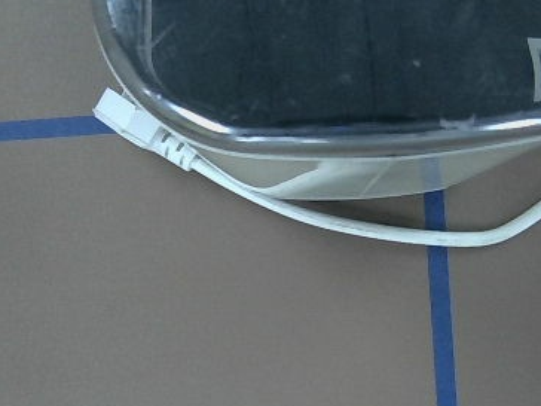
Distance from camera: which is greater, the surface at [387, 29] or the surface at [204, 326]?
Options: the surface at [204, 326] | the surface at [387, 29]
the surface at [204, 326]
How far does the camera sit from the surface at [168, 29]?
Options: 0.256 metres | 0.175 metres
0.175 metres
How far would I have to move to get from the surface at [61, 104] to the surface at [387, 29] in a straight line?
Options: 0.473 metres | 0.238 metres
0.238 metres
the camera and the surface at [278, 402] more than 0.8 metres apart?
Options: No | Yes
No
